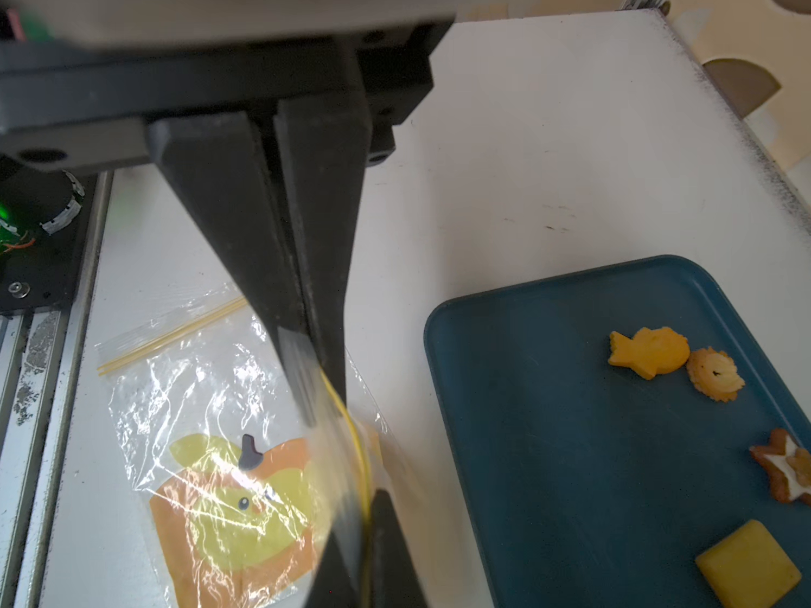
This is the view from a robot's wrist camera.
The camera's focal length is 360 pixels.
Quick one: the fish cookie at 655,351 wider than 2 inches? Return JSON.
Answer:
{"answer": false}
From the camera's view, to reach the fish cookie at 655,351, which way must the orange cookie at 789,467 travel horizontally? Return JSON.
Answer:
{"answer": "left"}
In this image, would the blue tray at 612,476 be right or left of the orange cookie at 789,467? Return JSON.
Answer:
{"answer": "left"}
If the robot picked up the fish cookie at 655,351 and carried it over to the orange cookie at 789,467, would it move up or down in the image? Return JSON.
Answer:
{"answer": "down"}
